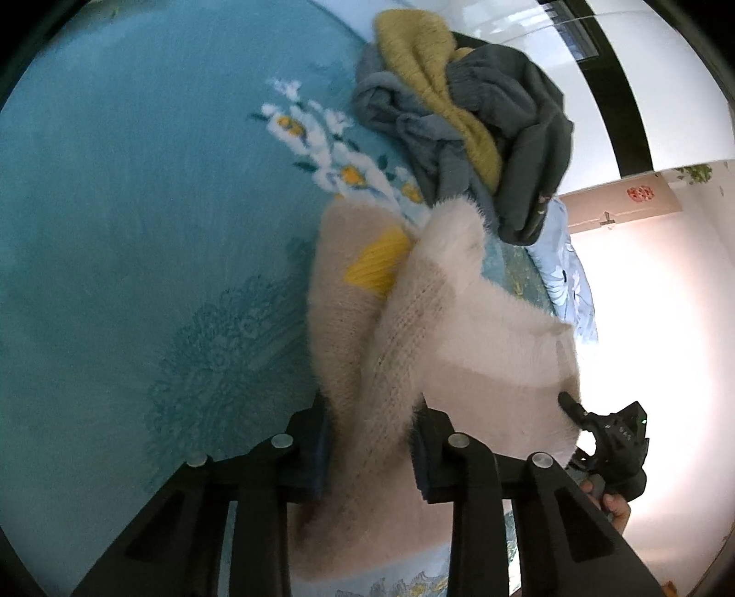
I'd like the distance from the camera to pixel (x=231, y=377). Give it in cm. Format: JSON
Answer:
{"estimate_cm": 12.0}
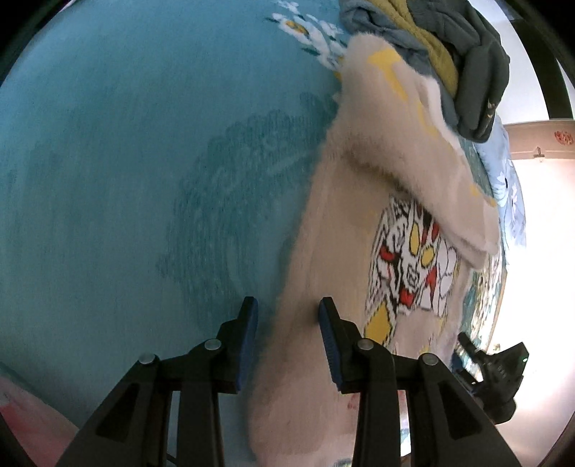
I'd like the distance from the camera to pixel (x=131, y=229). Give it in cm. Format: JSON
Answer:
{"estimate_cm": 9.2}
